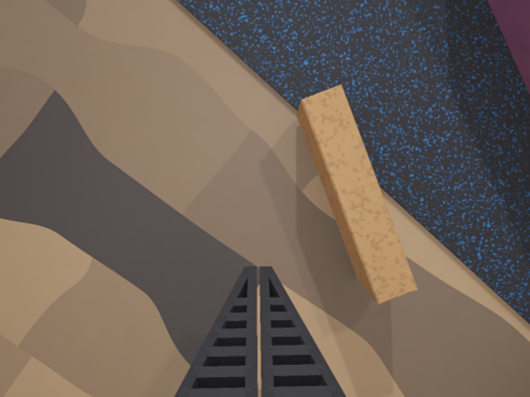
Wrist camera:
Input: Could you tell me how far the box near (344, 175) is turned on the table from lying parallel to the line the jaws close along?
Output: 70°
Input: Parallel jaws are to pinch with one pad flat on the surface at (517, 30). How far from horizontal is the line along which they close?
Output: 0°
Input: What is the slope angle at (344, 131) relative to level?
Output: 0°
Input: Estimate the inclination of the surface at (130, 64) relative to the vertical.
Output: 90°
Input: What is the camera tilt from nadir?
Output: 3°
